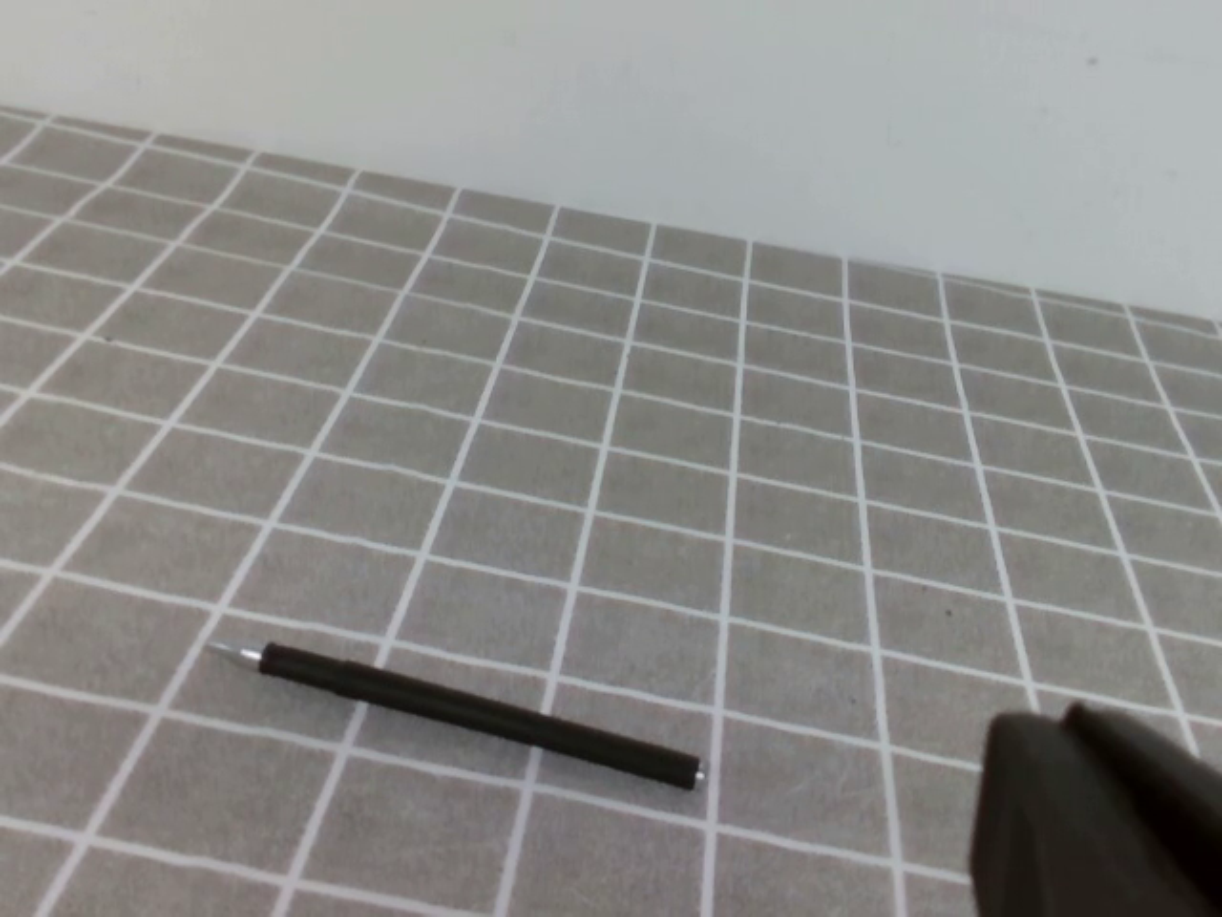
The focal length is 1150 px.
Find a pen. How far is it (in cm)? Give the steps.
Position in the image: (350, 679)
Edge pixels: (211, 642), (704, 774)
Apparent size = sqrt((704 - 211)^2 + (774 - 642)^2) = 510 px
True size ≈ 16.0 cm
Distance = focal length * true size / apparent size = 1150 * 16.0 / 510 = 36.1 cm
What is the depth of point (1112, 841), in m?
0.090
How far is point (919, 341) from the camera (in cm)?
62.5
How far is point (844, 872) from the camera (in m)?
0.351
